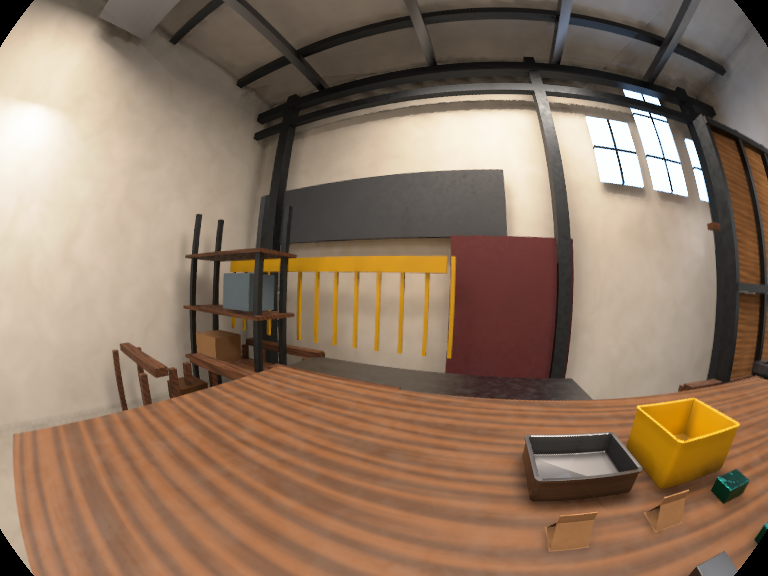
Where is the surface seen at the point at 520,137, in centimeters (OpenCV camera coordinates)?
(137.7, -151.8, 222.9)

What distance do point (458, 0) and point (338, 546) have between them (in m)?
3.424

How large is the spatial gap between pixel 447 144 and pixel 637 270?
2309 millimetres

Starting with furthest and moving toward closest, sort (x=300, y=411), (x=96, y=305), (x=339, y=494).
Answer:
1. (x=96, y=305)
2. (x=300, y=411)
3. (x=339, y=494)

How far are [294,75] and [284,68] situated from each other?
0.630ft

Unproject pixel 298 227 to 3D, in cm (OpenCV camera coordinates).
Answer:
(-95.8, -67.8, 291.0)

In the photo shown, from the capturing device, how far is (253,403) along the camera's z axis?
0.652 meters

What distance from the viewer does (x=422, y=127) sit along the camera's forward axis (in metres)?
2.577

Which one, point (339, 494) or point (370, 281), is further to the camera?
point (370, 281)

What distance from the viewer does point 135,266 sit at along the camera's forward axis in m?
1.831

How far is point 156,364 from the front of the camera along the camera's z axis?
131.2 cm

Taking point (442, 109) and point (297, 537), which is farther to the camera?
point (442, 109)

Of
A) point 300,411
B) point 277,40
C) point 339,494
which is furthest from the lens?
point 277,40

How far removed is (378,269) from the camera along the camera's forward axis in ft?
7.222

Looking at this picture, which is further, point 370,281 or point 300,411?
point 370,281

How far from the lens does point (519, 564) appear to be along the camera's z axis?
178 millimetres

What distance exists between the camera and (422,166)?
2.576 m

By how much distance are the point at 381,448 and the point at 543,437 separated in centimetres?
33.1

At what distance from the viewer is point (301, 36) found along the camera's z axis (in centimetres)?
203.6

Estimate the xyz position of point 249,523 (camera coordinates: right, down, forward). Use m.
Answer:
(-0.185, 0.324, 0.243)

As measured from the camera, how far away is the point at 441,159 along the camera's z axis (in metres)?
2.510

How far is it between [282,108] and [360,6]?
1752mm

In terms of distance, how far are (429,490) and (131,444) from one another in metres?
0.582
